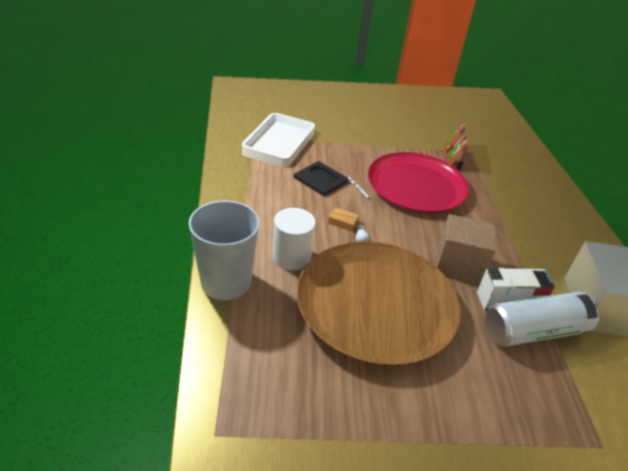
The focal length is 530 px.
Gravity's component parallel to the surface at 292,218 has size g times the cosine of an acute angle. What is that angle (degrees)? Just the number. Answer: 90
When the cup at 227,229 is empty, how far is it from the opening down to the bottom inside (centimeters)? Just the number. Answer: 9.9
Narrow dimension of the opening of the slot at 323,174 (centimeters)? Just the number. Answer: 2.8
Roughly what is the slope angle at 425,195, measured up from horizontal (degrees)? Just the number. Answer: 0
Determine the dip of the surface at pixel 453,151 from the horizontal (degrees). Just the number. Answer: 62
